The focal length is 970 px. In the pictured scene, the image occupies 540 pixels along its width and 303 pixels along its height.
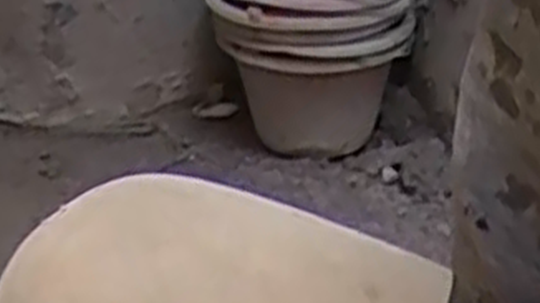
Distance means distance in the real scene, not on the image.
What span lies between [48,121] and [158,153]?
154 mm

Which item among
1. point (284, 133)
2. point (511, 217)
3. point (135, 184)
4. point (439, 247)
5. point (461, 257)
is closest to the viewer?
point (511, 217)

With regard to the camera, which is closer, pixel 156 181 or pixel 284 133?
pixel 156 181

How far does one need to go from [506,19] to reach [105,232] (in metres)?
0.174

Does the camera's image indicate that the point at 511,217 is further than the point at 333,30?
No

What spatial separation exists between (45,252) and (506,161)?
0.604 feet

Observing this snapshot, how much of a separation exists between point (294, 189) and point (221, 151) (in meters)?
0.121

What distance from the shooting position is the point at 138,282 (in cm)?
36.4

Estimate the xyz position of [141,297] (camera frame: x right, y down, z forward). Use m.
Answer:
(-0.048, 0.054, 0.361)

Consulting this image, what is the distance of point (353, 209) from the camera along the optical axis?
1.179m

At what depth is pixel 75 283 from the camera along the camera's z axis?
365 mm

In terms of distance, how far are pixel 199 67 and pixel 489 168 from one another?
1.030 meters

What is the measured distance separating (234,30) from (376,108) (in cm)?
25.2

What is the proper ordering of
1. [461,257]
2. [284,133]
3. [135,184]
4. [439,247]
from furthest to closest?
[284,133]
[439,247]
[135,184]
[461,257]

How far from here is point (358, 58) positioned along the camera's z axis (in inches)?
44.78

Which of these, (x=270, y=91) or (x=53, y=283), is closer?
(x=53, y=283)

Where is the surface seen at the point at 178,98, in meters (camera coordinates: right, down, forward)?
(-0.127, -0.073, 1.336)

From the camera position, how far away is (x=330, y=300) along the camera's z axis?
378mm

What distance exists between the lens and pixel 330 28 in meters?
1.125

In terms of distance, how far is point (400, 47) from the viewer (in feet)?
3.821

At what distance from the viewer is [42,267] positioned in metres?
0.377

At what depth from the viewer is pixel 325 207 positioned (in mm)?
1182

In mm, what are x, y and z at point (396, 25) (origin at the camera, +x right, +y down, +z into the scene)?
(150, -149, 1149)
